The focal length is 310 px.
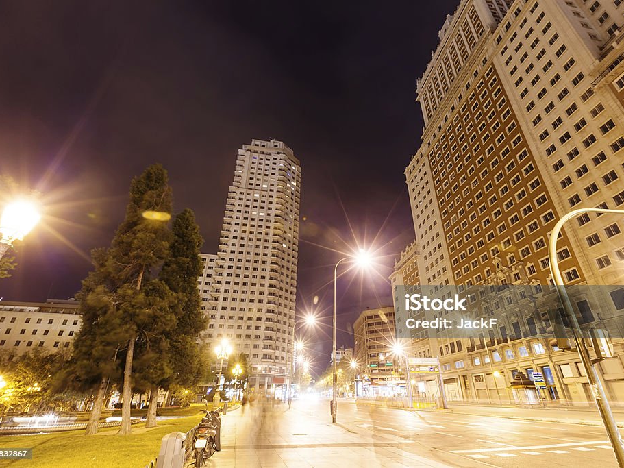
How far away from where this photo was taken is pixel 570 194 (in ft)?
130

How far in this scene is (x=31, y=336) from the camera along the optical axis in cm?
8309

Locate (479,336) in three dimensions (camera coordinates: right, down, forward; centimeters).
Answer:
(2949, 1796, 5325)

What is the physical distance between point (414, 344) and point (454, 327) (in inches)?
780

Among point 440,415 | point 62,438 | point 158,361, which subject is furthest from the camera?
point 440,415

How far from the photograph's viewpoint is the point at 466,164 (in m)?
61.2

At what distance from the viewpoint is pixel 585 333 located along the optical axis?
6.67m

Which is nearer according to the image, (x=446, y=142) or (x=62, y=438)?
(x=62, y=438)

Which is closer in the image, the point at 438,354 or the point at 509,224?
the point at 509,224

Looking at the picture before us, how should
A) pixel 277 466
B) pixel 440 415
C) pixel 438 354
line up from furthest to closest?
pixel 438 354 → pixel 440 415 → pixel 277 466

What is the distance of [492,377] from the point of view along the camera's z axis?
48787 millimetres

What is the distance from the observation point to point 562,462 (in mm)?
9330

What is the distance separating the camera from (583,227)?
122ft

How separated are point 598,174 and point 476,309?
27.7 meters

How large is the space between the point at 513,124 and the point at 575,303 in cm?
3139

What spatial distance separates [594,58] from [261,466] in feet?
190

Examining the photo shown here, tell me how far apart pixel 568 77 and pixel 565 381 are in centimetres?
4136

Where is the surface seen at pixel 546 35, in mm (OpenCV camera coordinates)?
(36674, -30911, 46800)

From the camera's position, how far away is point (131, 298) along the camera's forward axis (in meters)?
18.2

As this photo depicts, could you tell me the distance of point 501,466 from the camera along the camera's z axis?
8.92 m

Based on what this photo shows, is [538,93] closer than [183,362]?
No

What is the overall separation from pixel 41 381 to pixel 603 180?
75.3 metres

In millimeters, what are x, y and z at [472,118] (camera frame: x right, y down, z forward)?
(32759, -23455, 61480)
